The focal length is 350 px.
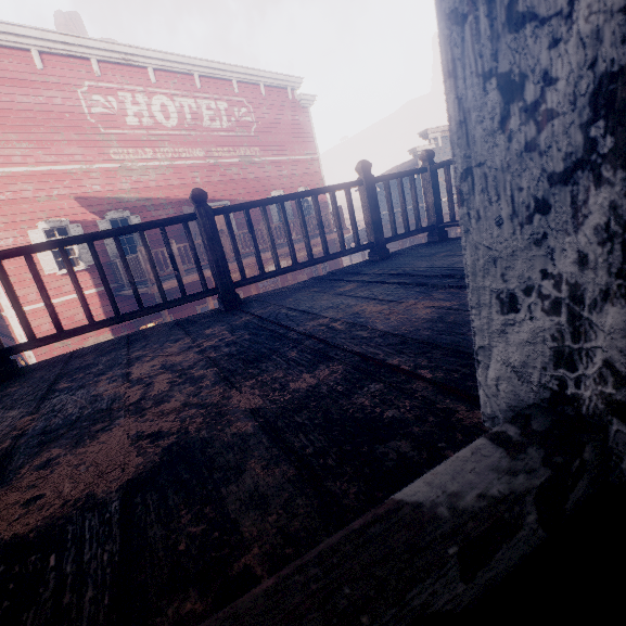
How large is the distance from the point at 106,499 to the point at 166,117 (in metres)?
16.0

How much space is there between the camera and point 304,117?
762 inches

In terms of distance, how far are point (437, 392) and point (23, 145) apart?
14.1 meters

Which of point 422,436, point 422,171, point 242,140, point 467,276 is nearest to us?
point 467,276

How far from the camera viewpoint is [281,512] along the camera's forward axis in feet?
2.48

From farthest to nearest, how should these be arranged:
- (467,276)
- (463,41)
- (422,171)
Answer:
(422,171), (467,276), (463,41)

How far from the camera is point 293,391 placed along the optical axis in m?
1.34

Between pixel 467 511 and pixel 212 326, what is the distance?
101 inches

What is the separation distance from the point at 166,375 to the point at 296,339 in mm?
723

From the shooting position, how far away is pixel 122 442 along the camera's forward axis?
3.99 ft

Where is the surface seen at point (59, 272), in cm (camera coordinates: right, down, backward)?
(-817, -128, -1102)

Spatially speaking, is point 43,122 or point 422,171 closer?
point 422,171

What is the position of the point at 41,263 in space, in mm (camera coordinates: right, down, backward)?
(-8483, -1550, -10699)

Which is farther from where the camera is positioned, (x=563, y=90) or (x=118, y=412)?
(x=118, y=412)

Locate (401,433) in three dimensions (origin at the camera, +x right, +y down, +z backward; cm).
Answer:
(24, 33, -95)

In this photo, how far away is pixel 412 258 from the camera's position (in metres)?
3.66

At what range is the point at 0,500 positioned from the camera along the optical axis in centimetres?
103

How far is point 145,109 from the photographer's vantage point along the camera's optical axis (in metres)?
13.1

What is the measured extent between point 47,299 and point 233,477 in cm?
269

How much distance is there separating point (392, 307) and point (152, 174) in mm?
13995

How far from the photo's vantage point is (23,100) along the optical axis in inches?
412

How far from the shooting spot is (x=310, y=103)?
1944 centimetres

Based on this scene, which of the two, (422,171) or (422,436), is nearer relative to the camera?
(422,436)
